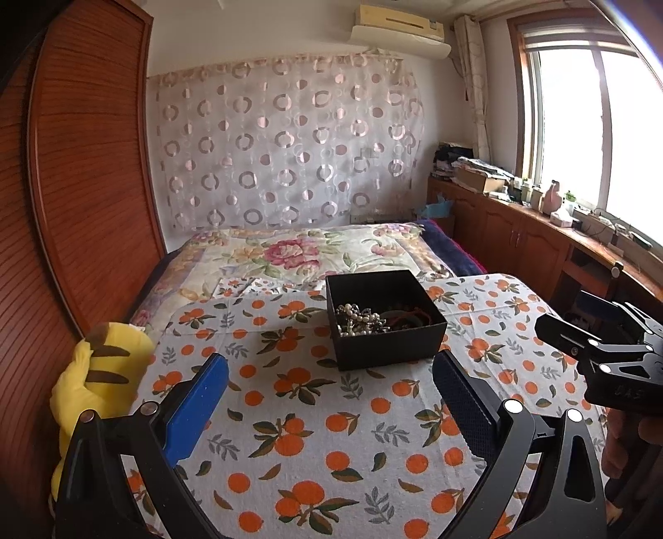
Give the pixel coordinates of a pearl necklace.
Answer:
(361, 319)

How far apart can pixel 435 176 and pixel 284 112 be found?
4.673 ft

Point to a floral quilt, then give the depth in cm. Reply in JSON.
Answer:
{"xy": [307, 253], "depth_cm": 118.4}

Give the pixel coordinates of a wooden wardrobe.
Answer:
(83, 187)

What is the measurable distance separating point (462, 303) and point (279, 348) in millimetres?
301

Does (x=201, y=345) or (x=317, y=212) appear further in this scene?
(x=317, y=212)

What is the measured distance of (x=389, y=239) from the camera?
131.6 centimetres

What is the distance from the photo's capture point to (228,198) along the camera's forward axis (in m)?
1.926

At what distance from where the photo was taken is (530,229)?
112.3cm

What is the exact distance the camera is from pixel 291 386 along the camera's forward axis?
26.6 centimetres

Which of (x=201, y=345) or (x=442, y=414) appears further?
(x=201, y=345)

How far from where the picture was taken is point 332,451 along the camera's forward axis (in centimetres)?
19.9

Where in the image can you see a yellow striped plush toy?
[100,382]

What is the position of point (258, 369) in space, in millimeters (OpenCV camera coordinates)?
(-87, 105, 286)

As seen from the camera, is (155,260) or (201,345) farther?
(155,260)

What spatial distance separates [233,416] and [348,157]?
208.6 cm

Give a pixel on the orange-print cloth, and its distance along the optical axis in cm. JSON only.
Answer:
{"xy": [315, 435], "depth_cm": 21.4}

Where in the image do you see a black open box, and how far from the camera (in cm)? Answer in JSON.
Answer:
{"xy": [385, 332], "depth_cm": 25.8}

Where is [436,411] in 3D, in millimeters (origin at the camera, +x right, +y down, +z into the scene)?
(111, 136, 228)

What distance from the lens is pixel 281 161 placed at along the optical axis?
6.115 feet

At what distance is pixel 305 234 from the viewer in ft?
4.518

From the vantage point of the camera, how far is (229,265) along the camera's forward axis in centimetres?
108.7

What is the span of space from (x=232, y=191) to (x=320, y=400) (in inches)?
80.17
